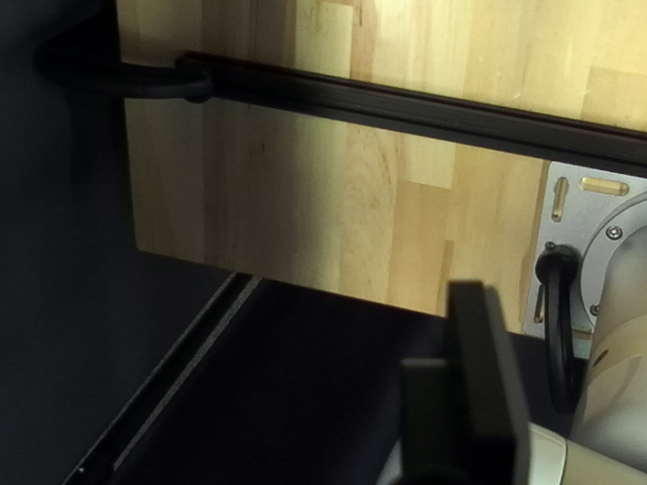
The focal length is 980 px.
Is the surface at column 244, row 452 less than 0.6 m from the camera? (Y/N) N
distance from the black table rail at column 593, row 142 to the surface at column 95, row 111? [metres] ~0.40 m
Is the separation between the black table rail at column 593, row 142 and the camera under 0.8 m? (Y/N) Y
